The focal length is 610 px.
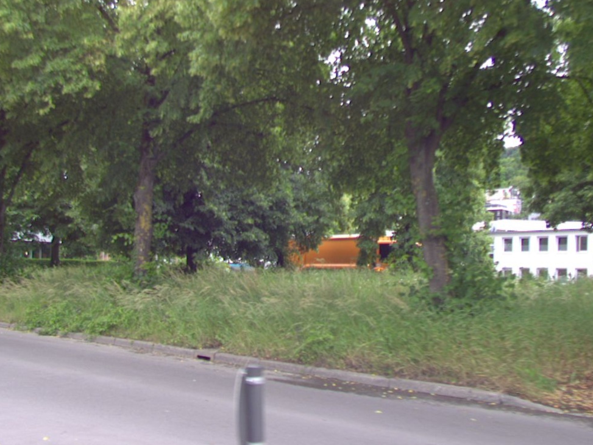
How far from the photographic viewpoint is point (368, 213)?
27647 mm

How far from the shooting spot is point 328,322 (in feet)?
34.0

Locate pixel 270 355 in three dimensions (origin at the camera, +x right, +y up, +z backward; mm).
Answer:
(-436, -2094, -9791)

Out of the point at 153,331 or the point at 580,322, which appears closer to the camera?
the point at 580,322

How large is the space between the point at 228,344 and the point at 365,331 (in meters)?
2.50

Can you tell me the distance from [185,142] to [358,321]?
7088 millimetres

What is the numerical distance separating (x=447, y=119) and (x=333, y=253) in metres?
28.4

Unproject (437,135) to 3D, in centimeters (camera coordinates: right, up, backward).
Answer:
(223, 134, -994)

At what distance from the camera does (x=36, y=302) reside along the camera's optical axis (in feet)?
49.8

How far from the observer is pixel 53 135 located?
1723 cm

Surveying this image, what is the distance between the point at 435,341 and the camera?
8.40m

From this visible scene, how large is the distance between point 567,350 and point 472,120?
12.0 ft

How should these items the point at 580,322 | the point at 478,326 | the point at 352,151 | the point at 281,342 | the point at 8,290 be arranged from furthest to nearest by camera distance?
the point at 8,290 → the point at 352,151 → the point at 281,342 → the point at 580,322 → the point at 478,326

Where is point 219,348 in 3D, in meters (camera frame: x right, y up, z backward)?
(-1.41, -2.23, -10.93)

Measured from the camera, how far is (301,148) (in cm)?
1709

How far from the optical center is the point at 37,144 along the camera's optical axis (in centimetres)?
1820

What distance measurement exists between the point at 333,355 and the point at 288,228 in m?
17.0

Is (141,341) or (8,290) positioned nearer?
(141,341)

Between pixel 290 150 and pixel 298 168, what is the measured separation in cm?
53

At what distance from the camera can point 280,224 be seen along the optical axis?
26331 millimetres

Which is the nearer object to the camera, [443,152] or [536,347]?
[536,347]

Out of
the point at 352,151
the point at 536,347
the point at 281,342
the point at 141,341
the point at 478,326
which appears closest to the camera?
the point at 536,347

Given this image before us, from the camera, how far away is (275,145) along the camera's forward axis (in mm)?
16796
